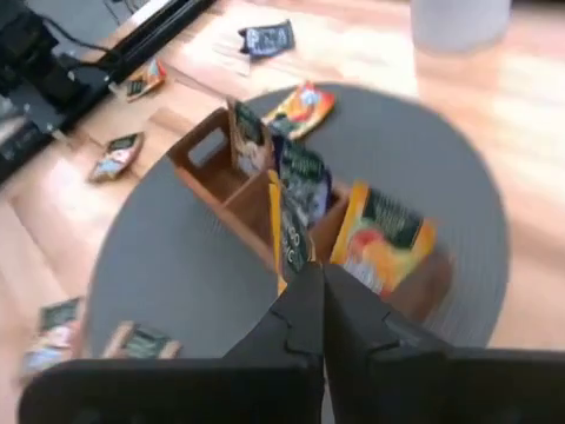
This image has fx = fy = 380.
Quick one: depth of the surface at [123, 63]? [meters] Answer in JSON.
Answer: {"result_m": 0.592}
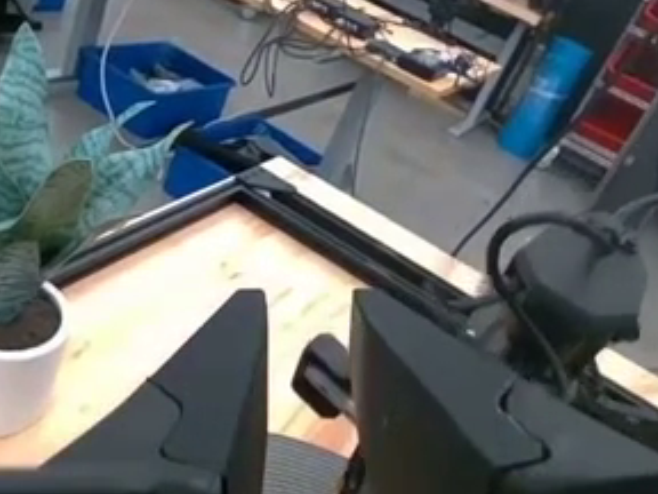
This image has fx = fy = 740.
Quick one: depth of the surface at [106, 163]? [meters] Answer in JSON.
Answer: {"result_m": 0.485}
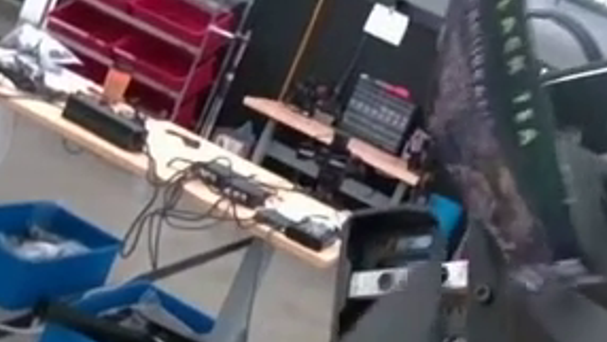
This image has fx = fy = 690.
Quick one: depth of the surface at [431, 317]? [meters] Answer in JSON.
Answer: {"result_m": 0.081}
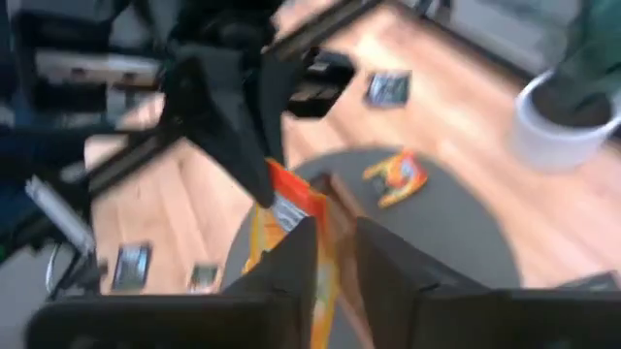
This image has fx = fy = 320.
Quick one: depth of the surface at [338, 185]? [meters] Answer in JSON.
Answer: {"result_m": 0.412}
